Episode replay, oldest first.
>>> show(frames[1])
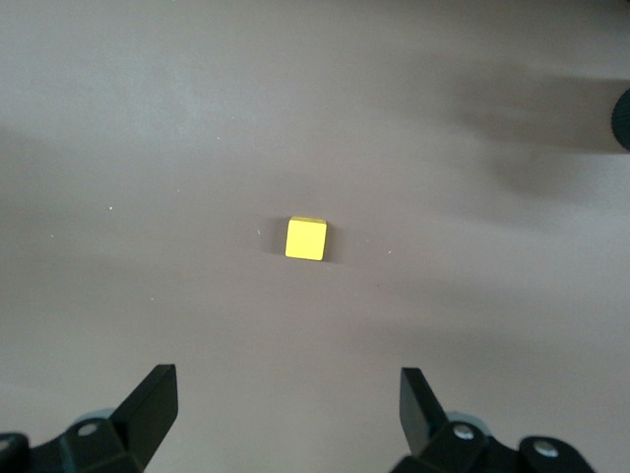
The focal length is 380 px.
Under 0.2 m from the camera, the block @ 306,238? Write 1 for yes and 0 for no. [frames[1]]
0

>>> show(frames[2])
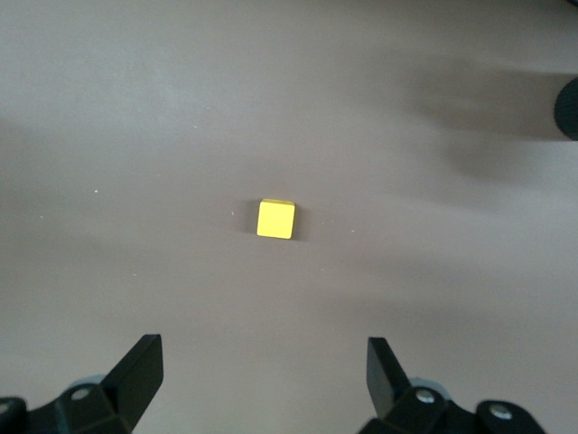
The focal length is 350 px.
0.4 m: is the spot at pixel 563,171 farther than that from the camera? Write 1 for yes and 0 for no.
1

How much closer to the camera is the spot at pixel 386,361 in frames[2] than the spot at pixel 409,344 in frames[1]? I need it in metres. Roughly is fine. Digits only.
0.45

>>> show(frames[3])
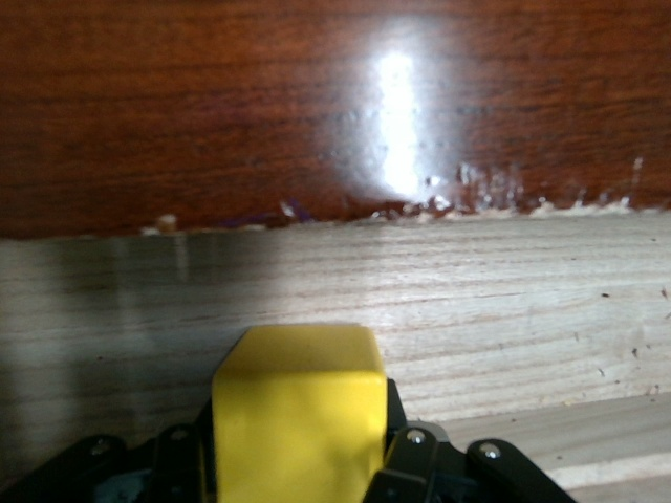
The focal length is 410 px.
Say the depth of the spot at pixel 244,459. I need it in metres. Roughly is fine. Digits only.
0.12

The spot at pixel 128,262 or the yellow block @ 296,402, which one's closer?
yellow block @ 296,402

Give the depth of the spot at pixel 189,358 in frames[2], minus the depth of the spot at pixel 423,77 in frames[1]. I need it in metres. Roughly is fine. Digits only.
0.09

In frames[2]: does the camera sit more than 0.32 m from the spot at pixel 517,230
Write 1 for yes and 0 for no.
1

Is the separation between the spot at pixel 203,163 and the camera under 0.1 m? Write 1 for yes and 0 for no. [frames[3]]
1

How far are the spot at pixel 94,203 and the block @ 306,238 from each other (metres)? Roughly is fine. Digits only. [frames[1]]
0.33

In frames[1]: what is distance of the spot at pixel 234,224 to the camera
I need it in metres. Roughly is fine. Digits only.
0.56

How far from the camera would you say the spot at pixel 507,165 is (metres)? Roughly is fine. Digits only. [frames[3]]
0.08

